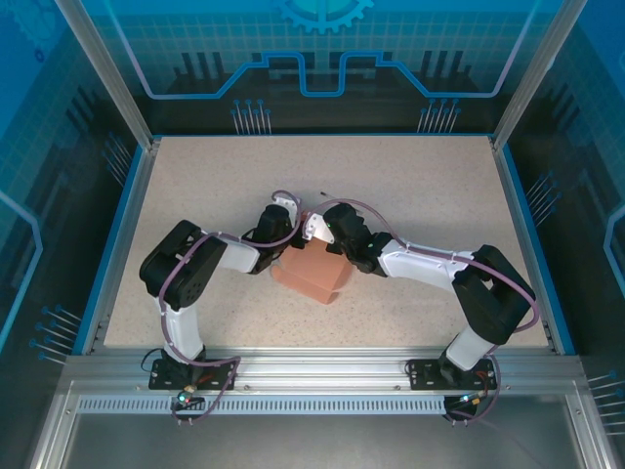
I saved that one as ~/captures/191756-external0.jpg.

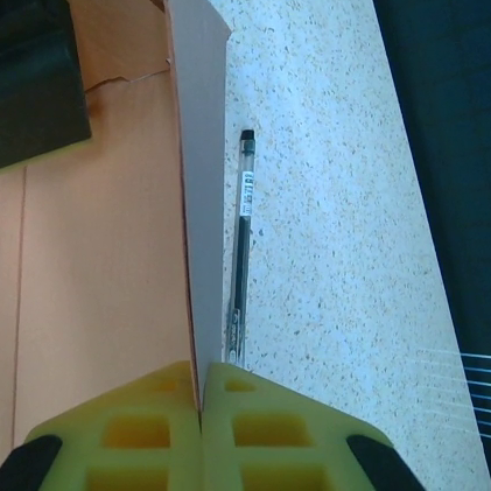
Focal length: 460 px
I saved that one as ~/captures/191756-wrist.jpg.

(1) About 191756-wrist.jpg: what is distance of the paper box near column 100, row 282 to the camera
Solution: 15.0 cm
